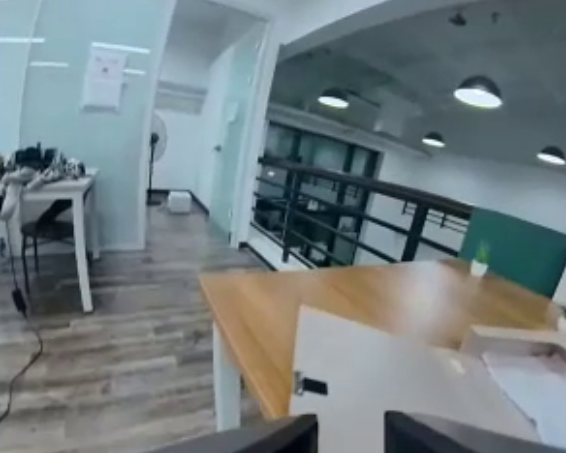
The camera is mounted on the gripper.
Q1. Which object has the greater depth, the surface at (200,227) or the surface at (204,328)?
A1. the surface at (200,227)

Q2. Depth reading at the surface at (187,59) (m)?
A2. 4.98 meters

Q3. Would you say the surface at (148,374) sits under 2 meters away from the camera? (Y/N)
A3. Y

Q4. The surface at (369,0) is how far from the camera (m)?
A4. 1.75 meters

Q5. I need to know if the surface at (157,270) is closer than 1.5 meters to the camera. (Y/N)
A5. N

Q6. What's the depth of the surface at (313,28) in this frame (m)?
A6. 2.37 meters

